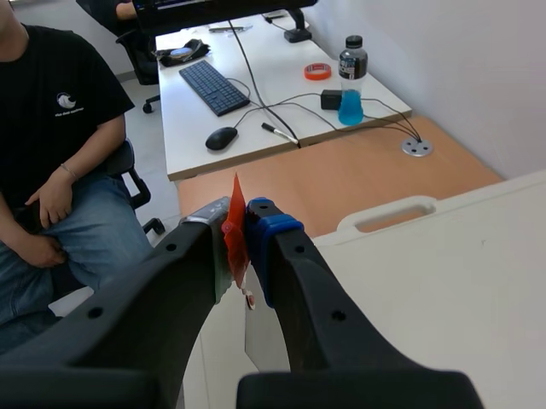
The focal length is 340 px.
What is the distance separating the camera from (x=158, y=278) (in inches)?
3.03

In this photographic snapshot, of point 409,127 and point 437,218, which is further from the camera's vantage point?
point 409,127

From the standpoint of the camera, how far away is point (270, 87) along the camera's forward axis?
1.11 m

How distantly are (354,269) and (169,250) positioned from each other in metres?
0.30

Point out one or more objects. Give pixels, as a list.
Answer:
- orange handle [236, 192]

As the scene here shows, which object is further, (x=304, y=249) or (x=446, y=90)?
(x=446, y=90)

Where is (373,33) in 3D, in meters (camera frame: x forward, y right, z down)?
(1.061, 0.305, -0.542)

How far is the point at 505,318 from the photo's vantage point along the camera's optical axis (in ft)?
1.04

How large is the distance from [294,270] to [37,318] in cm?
122.9

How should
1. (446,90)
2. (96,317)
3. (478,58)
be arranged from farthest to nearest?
(446,90), (478,58), (96,317)

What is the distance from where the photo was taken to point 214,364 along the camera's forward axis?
31.0 cm

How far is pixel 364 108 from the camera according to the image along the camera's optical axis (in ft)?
3.16

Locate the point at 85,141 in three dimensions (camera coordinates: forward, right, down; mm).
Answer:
(1022, -594, -188)

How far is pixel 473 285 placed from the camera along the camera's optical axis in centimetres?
34.1

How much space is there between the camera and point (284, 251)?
0.09 metres

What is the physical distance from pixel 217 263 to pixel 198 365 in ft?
0.80

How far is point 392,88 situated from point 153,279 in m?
1.11

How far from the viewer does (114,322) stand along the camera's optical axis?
6.2cm
